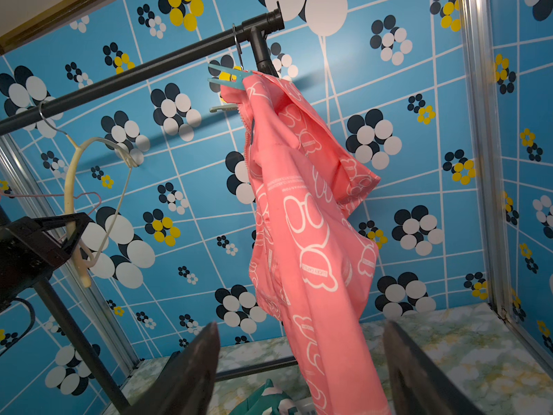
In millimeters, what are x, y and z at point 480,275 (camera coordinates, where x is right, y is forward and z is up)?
(560, 592, -174)

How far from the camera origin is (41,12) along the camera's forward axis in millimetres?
627

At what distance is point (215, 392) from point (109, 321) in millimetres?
485

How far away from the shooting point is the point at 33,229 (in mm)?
319

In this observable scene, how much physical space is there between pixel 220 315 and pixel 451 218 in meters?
0.75

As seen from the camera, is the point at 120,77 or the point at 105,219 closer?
the point at 120,77

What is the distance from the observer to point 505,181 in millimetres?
473

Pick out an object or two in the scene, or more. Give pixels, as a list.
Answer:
- pale teal plastic clothespins [240, 77]

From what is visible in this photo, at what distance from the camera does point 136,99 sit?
2.083ft

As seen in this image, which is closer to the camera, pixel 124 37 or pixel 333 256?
pixel 333 256

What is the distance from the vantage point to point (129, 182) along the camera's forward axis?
714 millimetres

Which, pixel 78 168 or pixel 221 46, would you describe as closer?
pixel 221 46

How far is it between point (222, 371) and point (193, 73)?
2.533 ft

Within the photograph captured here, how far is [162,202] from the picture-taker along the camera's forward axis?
714mm

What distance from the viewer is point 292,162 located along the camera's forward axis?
0.18 m

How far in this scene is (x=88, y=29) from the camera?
0.61 meters

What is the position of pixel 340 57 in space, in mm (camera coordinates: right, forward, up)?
(148, 508, 317)

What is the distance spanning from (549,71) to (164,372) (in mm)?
574
